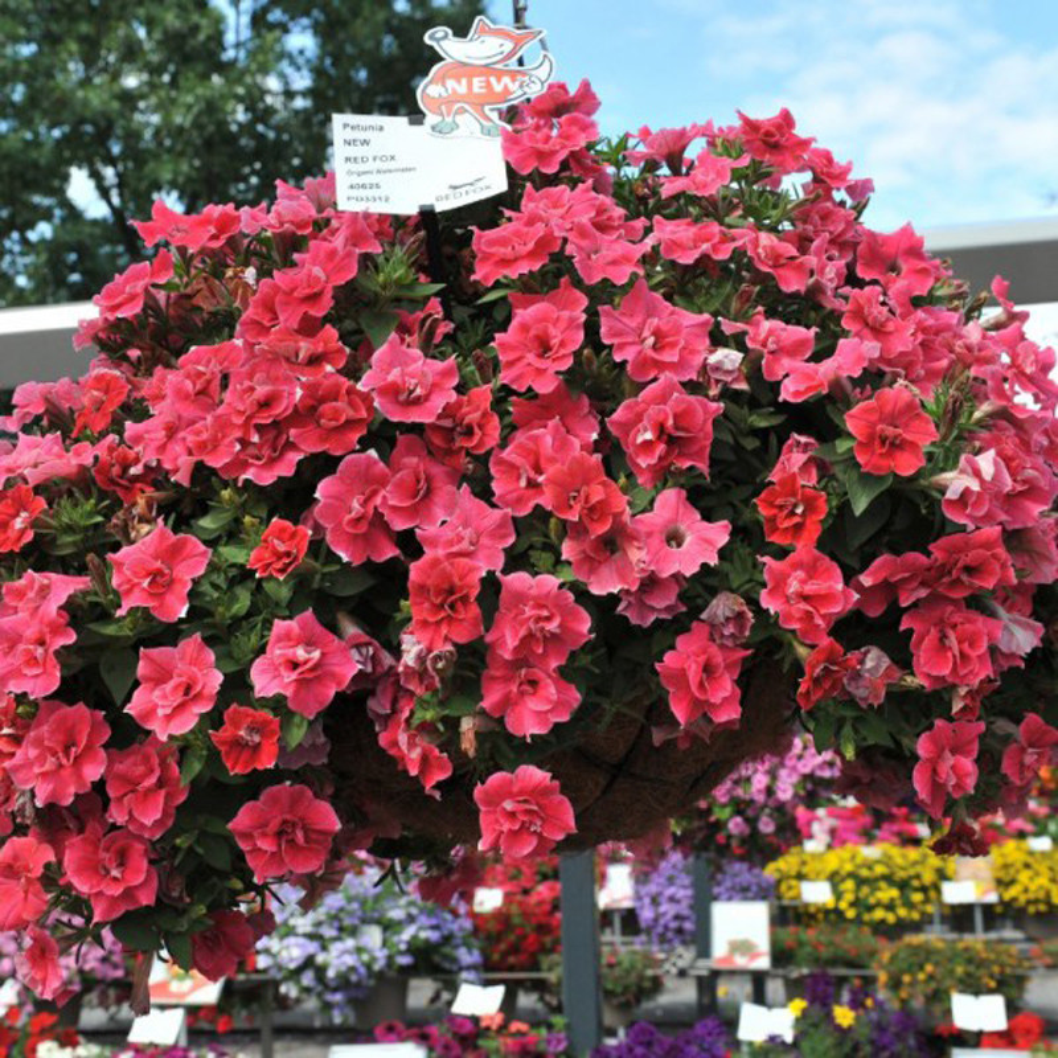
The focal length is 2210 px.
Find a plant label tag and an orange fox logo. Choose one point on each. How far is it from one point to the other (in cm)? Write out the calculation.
Plant label tag: at (410, 165), depth ≈ 137.1 cm
Orange fox logo: at (480, 76), depth ≈ 141.4 cm
Difference in the image plane ≈ 7.7 cm
Depth difference = 141.4 - 137.1 = 4.3 cm
Straight-line distance = √(difference in the image plane² + depth difference²) = √(7.7² + 4.3²) = 8.8 cm
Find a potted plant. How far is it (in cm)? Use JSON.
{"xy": [364, 948], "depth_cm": 426.4}
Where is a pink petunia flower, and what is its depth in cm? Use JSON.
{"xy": [356, 509], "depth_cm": 121.8}
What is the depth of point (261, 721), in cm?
120.1
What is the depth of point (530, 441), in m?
1.233
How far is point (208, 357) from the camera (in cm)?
132.7
